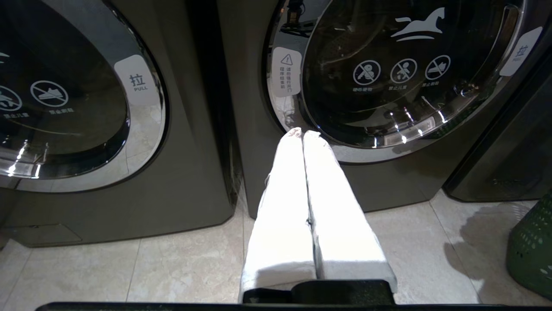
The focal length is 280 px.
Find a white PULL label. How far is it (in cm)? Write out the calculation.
Position in the image: (286, 57)
Edge pixels: (285, 96), (287, 48)
Size in the image = √((287 - 285)² + (96 - 48)²) = 48 px
Real size ≈ 9.0 cm
Distance = focal length × real size / size in the image = 280 × 9.0 / 48 = 52.5 cm
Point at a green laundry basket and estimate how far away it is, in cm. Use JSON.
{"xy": [529, 243], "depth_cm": 77.0}
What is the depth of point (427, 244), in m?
0.904
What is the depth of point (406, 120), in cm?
66.4
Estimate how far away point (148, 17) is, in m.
0.430
